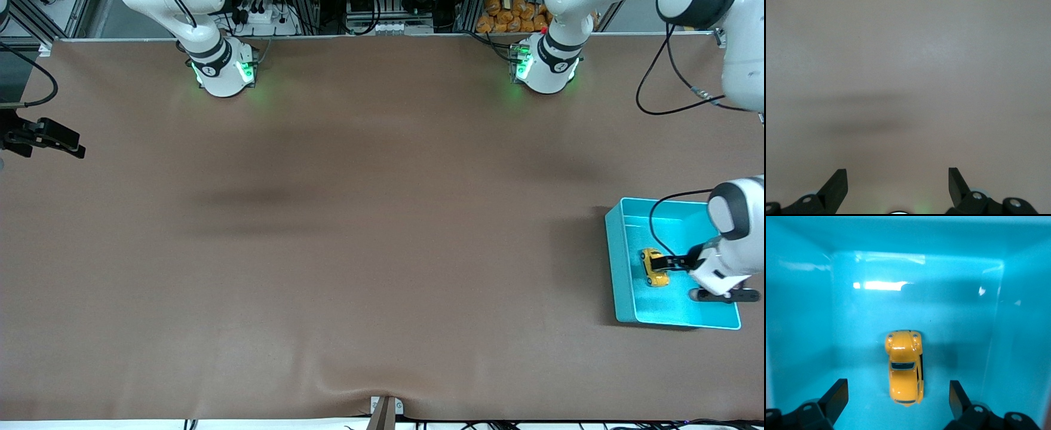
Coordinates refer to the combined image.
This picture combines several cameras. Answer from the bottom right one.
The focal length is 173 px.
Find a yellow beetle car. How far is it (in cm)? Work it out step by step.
Pixel: (905, 368)
Edge pixels: (902, 330), (909, 405)
Span in the image = sqrt((909 - 902)^2 + (405 - 330)^2) = 75 px
True span ≈ 9.7 cm
Depth = focal length * true span / span in the image = 173 * 9.7 / 75 = 22.4 cm
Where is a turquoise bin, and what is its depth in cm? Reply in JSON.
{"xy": [806, 332], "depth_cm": 18.9}
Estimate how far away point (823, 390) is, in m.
0.227
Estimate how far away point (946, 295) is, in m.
0.215
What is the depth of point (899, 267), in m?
0.212
